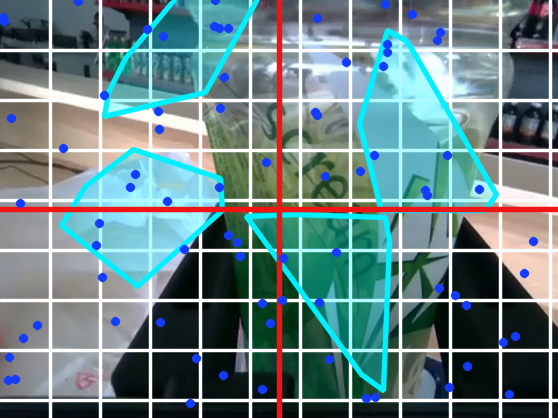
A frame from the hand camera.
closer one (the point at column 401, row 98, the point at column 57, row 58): point at column 401, row 98
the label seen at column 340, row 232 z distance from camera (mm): 72
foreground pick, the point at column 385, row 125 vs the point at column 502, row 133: point at column 385, row 125
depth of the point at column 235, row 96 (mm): 69
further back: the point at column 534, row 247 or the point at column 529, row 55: point at column 529, row 55
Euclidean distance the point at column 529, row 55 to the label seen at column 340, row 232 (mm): 1987
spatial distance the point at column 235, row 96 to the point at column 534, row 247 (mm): 524
